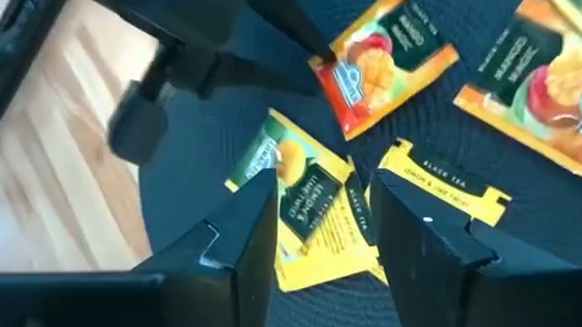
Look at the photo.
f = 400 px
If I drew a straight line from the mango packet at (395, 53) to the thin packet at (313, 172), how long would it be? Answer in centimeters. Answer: About 9 centimeters
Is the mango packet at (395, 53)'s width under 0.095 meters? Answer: Yep
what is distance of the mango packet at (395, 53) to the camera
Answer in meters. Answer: About 0.23 meters
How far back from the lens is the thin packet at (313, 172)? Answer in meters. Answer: About 0.25 meters
